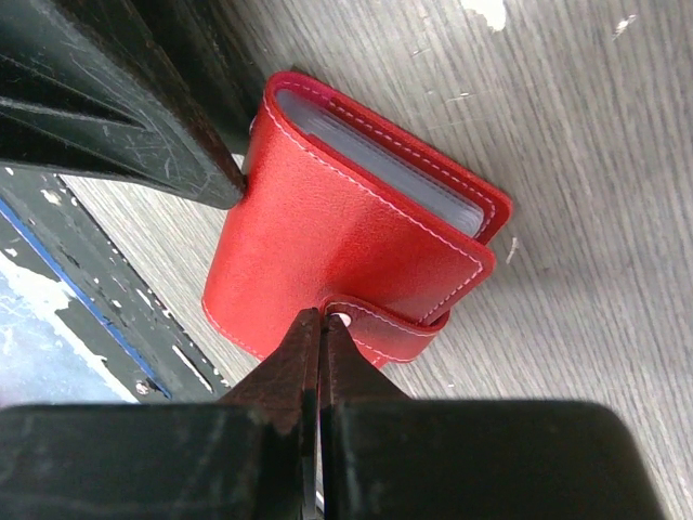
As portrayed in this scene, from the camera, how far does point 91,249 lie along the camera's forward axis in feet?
0.77

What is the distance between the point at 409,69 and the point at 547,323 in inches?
3.43

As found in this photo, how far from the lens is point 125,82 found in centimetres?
9.7

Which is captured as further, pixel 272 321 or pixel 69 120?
pixel 272 321

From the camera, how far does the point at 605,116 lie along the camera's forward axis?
10.7 cm

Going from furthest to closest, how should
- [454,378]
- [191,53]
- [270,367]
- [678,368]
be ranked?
[454,378] > [678,368] > [191,53] > [270,367]

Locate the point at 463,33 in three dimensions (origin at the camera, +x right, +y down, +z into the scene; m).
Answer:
(0.027, -0.052, 0.108)

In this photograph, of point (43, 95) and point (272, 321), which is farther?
point (272, 321)

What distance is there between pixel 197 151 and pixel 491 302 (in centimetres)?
10.0

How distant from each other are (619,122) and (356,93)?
6.4cm

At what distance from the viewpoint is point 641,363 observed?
143mm

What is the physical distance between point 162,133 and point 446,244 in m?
0.08

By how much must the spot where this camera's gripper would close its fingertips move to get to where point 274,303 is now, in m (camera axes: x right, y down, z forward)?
(-0.017, -0.005, 0.012)

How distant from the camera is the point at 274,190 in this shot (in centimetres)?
13.1

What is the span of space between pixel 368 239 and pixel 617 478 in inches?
3.93

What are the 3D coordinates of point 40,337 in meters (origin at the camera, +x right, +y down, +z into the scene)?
(-0.223, 0.056, 0.331)

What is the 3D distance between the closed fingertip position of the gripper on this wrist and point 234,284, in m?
0.04

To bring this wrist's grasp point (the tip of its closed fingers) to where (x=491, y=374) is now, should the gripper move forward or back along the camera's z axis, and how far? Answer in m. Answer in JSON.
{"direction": "forward", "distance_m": 0.022}

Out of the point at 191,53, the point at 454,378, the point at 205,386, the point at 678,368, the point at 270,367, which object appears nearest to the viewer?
the point at 270,367

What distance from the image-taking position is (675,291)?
125 millimetres

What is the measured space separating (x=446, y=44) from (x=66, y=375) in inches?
14.67

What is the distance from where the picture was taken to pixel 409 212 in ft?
0.39

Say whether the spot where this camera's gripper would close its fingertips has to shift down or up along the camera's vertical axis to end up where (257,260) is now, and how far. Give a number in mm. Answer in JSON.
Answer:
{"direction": "up", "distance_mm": 20}

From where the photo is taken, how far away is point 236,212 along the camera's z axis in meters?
0.15

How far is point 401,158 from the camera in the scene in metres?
0.13

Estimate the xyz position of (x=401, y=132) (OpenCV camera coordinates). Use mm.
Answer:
(14, -34, 126)

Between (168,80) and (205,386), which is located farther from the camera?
(205,386)
